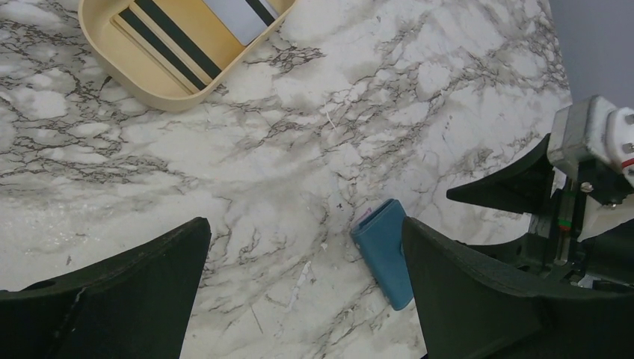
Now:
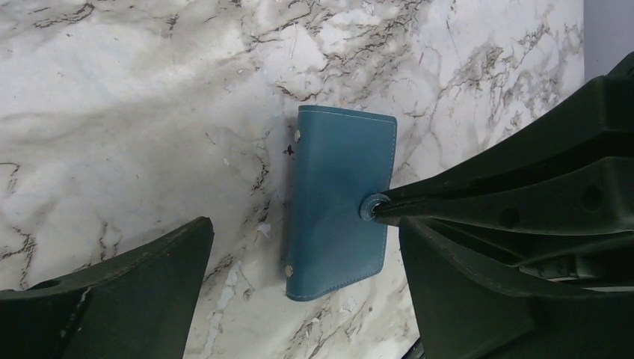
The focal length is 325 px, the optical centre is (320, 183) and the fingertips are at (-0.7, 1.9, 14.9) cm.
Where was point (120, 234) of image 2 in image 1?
[260, 235]
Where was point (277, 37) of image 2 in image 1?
[336, 149]
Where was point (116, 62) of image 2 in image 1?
[268, 161]
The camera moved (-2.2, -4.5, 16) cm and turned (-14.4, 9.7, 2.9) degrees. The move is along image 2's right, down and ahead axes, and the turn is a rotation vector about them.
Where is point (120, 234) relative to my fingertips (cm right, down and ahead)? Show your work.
Match in image 1: (260, 235)
Lens distortion: small
Corrected for the turn = (260, 235) rotated by (14.4, -9.7, -2.9) degrees = (202, 158)
Shift in x = 202 - 120 = 82 px
Pixels from centre = 202 - 320 = -118 px
Depth = (focal length × move right - pixels from centre × move ahead) / shift = (325 × (-2.2) - (-118) × 16) / 82 = (-715 - (-1888)) / 82 = 1173 / 82 = 14.3 cm
Right of the camera = (x - centre x) × depth / focal length = (120 - 320) × 14.3 / 325 = -8.8 cm
Down from the camera = (y - centre y) × depth / focal length = (234 - 183) × 14.3 / 325 = 2.2 cm
Offset = (right, down, depth) - fingertips = (-8.8, 2.2, 14.3) - (-0.7, 1.9, 14.9) = (-8.1, 0.3, -0.6) cm
Between the fingers? no
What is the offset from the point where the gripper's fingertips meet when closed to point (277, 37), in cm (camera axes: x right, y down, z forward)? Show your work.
Match in image 1: (336, 149)
Lens distortion: small, but the shift is too small to rely on once the turn is undone
Estimated depth ≈ 17.7 cm
Right of the camera = (x - centre x) × depth / focal length = (277 - 320) × 17.7 / 325 = -2.3 cm
Down from the camera = (y - centre y) × depth / focal length = (37 - 183) × 17.7 / 325 = -8.0 cm
Offset = (right, down, depth) - fingertips = (-2.3, -8.0, 17.7) - (-0.7, 1.9, 14.9) = (-1.6, -9.9, 2.8) cm
Between the fingers? no
